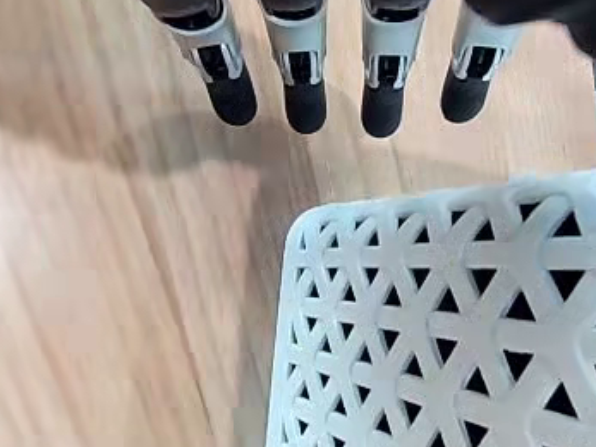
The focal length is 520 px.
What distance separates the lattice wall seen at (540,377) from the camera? 10.2 centimetres
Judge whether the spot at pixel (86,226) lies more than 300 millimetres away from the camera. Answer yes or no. No
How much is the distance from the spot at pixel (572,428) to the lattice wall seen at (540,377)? 1.0 centimetres
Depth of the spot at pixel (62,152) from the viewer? 17.4 centimetres
